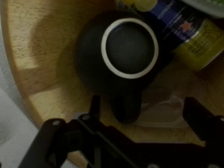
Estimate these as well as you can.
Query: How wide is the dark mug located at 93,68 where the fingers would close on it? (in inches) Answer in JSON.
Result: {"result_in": 3.5}
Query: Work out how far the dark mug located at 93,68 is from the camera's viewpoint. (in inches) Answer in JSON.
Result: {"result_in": 6.8}
